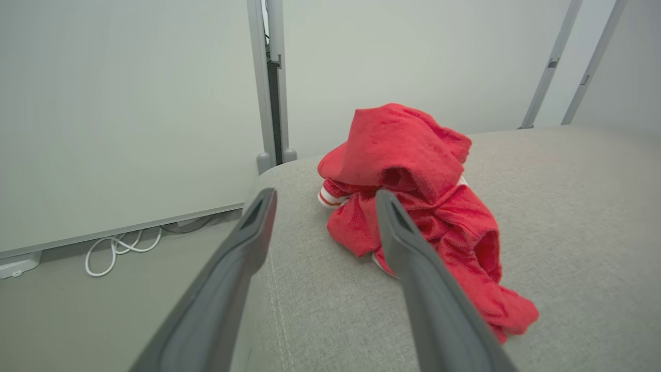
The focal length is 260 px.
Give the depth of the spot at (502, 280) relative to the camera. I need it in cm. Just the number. 23.7
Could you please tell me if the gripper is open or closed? The gripper is open, with a clear gap between its two fingers.
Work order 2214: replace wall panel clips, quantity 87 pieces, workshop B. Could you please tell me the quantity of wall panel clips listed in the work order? The work order lists 87 pieces.
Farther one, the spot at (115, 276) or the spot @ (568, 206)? spot at (115, 276)
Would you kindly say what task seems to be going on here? The gripper seems to be approaching a crumpled red garment or cloth, perhaps to pick it up or fold it.
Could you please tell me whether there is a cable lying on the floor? Yes, a white cable is lying on the floor at the left.
